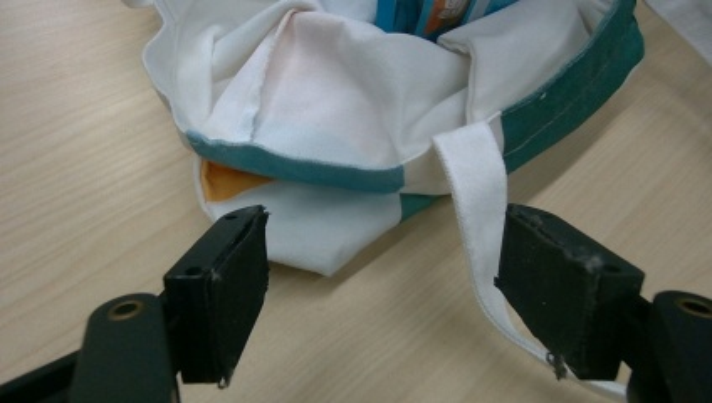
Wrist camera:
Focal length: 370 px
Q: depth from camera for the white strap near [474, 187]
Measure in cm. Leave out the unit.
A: 13.6
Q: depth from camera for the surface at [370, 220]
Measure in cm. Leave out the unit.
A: 17.2
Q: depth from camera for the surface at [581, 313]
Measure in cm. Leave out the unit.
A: 7.0
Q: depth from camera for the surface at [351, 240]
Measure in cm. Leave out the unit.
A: 16.5
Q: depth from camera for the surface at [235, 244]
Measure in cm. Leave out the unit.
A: 8.0
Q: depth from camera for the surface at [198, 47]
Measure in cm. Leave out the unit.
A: 20.6
